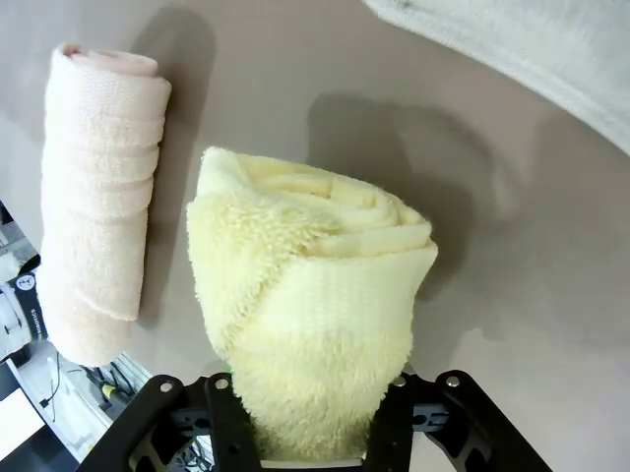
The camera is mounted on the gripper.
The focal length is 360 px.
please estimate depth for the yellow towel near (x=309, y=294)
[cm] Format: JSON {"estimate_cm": 8.7}
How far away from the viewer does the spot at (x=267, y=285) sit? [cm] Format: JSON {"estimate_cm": 8.7}
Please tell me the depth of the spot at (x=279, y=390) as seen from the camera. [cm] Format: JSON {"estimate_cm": 9.2}
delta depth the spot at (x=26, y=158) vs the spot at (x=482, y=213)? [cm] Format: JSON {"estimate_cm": 16.9}
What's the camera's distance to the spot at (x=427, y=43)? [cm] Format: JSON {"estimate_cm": 12.1}
